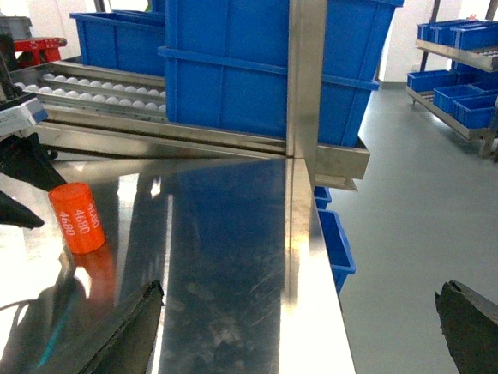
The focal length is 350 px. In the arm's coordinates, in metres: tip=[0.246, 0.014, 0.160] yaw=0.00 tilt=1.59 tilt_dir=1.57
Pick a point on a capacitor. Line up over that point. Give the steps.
Capacitor: at (77, 219)
Going straight down, the gripper lands: below the image
Gap right in the image ≈ -0.245 m
Gap up in the image ≈ 0.281 m
Image right, in the arm's axes = (cos(yaw), sin(yaw)) = (cos(0.00), sin(0.00)) = (1.000, 0.000)
Image up, in the arm's axes = (-sin(yaw), cos(yaw)) = (0.000, 1.000)
Move = gap right * image right + gap up * image up = -0.245 * (1.000, 0.000) + 0.281 * (0.000, 1.000) = (-0.245, 0.281) m
Target = tip + move = (0.246, 0.014) + (-0.245, 0.281) = (0.001, 0.295) m
Distance to move = sqrt((-0.245)^2 + 0.281^2) = 0.373 m
Lined up to begin with (within 0.02 m)? 0.373 >= 0.02, so no
